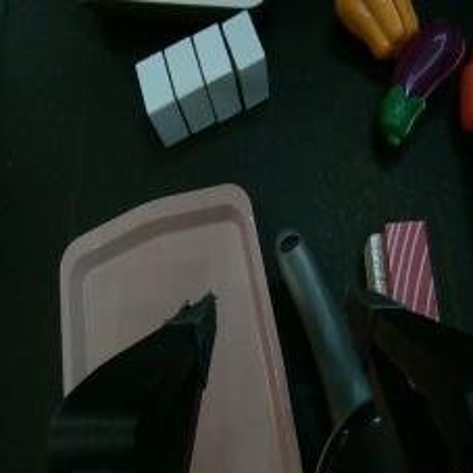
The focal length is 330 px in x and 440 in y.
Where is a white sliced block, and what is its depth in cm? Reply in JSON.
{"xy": [188, 82], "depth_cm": 23.6}
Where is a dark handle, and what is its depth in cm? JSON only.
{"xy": [313, 313], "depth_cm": 19.7}
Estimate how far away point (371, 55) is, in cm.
27.0
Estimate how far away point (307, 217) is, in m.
0.249
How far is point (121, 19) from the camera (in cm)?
29.5
